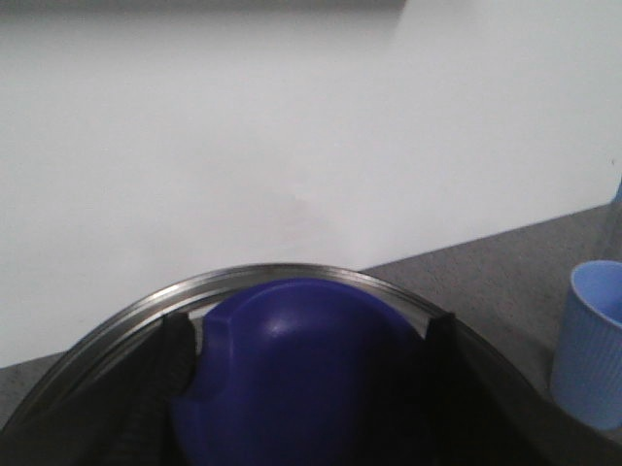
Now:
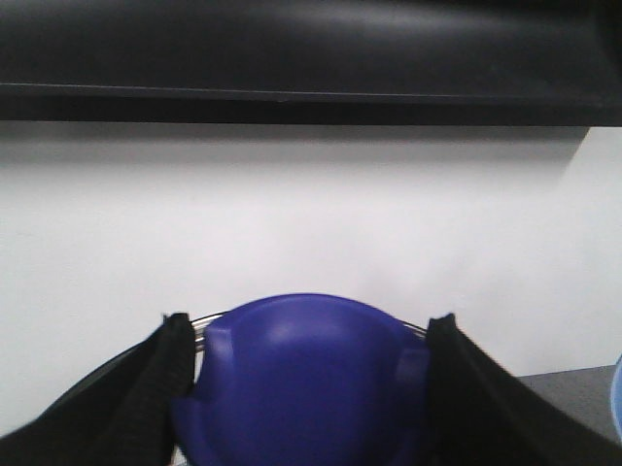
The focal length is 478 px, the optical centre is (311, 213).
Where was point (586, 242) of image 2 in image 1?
[429, 112]
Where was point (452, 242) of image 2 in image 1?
[281, 121]
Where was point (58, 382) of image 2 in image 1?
out of view
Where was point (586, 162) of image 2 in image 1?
[423, 14]
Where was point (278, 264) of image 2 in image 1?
[48, 164]
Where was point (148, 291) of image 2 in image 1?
out of view
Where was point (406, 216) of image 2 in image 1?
[218, 90]
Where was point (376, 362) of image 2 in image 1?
moved
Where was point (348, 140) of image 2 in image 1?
out of view
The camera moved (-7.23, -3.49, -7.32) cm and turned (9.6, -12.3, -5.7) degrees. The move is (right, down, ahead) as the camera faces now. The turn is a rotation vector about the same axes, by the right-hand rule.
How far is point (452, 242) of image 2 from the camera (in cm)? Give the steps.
Same point in image 1: (281, 121)
Lens distortion: small
Corrected for the turn = (281, 121) rotated by (-9.6, 12.3, 5.7) degrees = (389, 204)
Disparity in x = 389 - 452 = -63 px
Pixels from centre = 389 - 311 = 78 px
Depth = (focal length × move right - pixels from centre × move ahead) / disparity = (478 × (-7.23) - 78 × (-7.32)) / (-63) = (-3455.94 - (-570.96)) / (-63) = -2884.98 / (-63) = 45.8 cm
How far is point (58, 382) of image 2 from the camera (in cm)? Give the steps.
Same point in image 1: out of view, so can't triangulate
Depth by eye ≈ 42.9 cm
